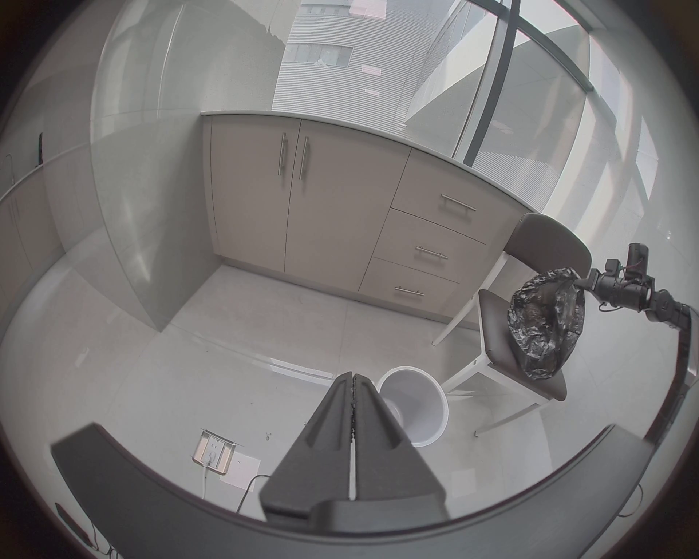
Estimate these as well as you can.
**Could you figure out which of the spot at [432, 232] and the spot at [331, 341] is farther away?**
The spot at [331, 341] is the farther one.

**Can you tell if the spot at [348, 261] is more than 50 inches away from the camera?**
No.

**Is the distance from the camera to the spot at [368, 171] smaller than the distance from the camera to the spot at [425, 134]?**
Yes.

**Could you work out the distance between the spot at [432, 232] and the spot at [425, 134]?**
That's roughly 26 inches.

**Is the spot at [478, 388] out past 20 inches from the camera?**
Yes.

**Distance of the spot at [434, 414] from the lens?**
That's 18 inches.

